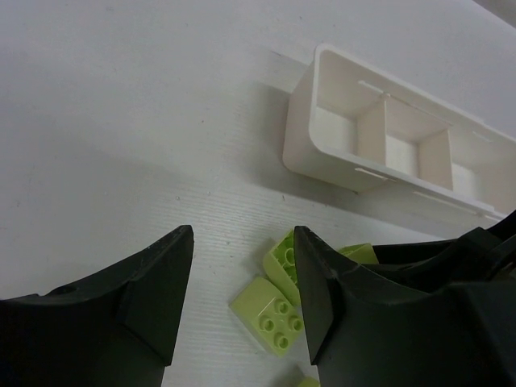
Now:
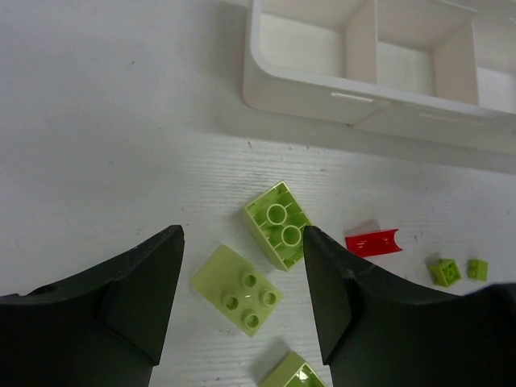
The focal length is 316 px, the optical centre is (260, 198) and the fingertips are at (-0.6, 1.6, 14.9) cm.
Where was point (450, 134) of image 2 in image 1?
[431, 209]
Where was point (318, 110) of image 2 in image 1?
[339, 178]
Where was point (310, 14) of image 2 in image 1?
[335, 106]
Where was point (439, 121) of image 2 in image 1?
[426, 199]
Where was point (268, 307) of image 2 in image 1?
[295, 332]
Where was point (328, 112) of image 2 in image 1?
[346, 181]
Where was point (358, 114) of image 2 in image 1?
[366, 185]
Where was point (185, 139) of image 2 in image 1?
[234, 186]
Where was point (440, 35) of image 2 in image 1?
[425, 134]
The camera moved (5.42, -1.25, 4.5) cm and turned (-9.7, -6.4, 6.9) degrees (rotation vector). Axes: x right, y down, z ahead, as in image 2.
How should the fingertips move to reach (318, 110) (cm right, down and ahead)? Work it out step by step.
In image 1: (339, 178)
Lens distortion: small
With the camera's turn undone = (339, 178) rotated by (9.7, 6.4, -6.9) degrees = (374, 109)
Parallax in x = 374 - 318 = 56 px
Pixels from centre = 374 - 260 = 114 px
Depth = (focal length * move right - pixels from centre * move ahead) / parallax = (316 * 5.42 - 114 * 4.5) / 56 = (1712.72 - 513) / 56 = 1199.72 / 56 = 21.4 cm
Right of the camera = (x - centre x) * depth / focal length = (318 - 260) * 21.4 / 316 = 3.9 cm
Down from the camera = (y - centre y) * depth / focal length = (110 - 198) * 21.4 / 316 = -6.0 cm
Offset = (right, down, depth) - fingertips = (3.9, -6.0, 21.4) - (-0.6, 1.6, 14.9) = (4.5, -7.6, 6.5) cm
Between the fingers? no
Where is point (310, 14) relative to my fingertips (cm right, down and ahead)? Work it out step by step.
In image 1: (335, 106)
Lens distortion: small
With the camera's turn undone = (335, 106) rotated by (9.7, 6.4, -6.9) degrees = (364, 28)
Parallax in x = 364 - 310 = 54 px
Pixels from centre = 364 - 260 = 104 px
Depth = (focal length * move right - pixels from centre * move ahead) / parallax = (316 * 5.42 - 104 * 4.5) / 54 = (1712.72 - 468) / 54 = 1244.72 / 54 = 23.1 cm
Right of the camera = (x - centre x) * depth / focal length = (310 - 260) * 23.1 / 316 = 3.7 cm
Down from the camera = (y - centre y) * depth / focal length = (14 - 198) * 23.1 / 316 = -13.5 cm
Offset = (right, down, depth) - fingertips = (3.7, -13.5, 23.1) - (-0.6, 1.6, 14.9) = (4.3, -15.1, 8.2) cm
Between the fingers? no
